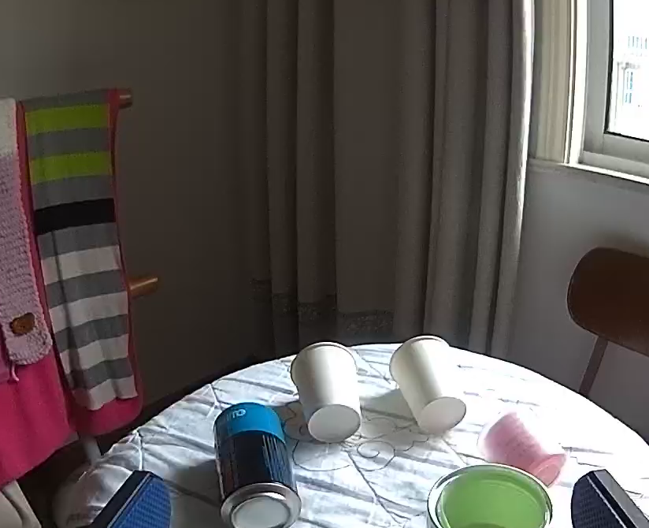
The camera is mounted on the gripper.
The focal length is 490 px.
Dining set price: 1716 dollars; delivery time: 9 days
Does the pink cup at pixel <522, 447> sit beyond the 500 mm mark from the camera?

no

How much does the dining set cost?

1716 dollars

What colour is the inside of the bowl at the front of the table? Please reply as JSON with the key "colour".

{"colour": "green"}

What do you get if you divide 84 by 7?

12

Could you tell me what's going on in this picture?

A round table with a pale patterned cloth holds a can, some cups and a bowl, in a room with a curtain, a window, a chair and striped fabric hanging on a rack.

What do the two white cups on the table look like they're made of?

Paper

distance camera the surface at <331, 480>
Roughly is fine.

393 mm

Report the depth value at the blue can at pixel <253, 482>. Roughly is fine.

324 mm

